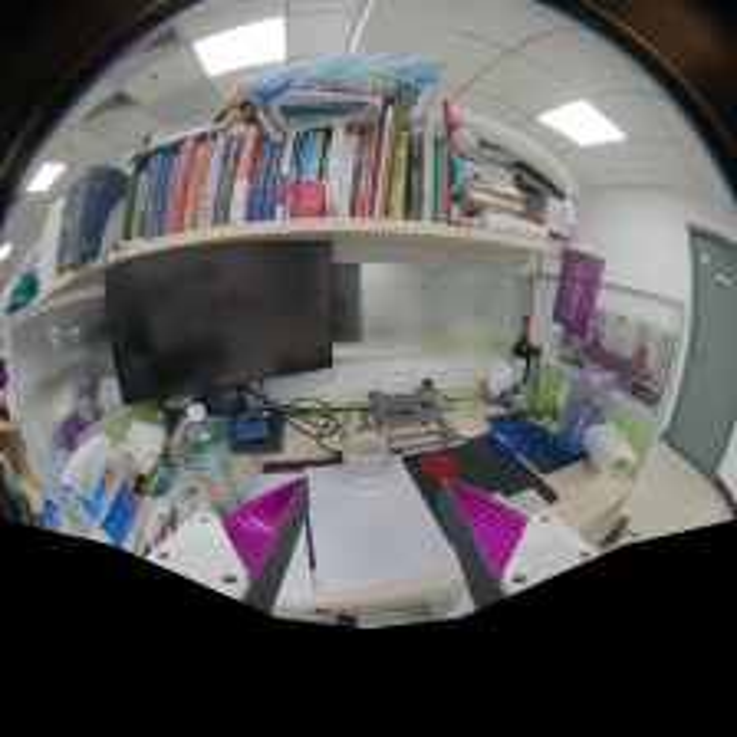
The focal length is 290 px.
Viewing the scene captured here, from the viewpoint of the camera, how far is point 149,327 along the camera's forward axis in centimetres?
47.5

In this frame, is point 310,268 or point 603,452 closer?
point 603,452

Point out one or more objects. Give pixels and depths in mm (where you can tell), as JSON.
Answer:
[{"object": "clear plastic bottle", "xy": [205, 452]}, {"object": "long shelf", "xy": [314, 231], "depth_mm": 484}, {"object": "pale desk", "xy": [593, 498], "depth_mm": 410}, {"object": "smooth white sheet", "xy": [373, 528], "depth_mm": 427}]

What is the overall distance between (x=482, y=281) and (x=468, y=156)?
0.41m

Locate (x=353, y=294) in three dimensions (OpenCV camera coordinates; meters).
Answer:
(-0.042, -0.197, 0.759)

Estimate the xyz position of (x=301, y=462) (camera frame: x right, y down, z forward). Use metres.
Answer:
(-0.150, 0.208, 0.598)

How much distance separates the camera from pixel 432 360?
0.83 meters

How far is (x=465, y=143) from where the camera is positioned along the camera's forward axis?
0.47 m

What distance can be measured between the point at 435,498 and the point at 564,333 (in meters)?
0.58

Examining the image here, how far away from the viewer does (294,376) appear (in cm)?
77.5

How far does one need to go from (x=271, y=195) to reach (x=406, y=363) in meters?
0.57

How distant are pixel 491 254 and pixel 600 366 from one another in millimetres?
452

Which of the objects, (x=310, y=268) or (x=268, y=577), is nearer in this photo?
(x=268, y=577)

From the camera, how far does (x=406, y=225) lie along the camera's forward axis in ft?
1.59

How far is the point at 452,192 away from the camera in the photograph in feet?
1.56

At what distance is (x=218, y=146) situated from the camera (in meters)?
0.40

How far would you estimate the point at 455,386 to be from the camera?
87.6 centimetres

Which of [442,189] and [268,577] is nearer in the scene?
[268,577]
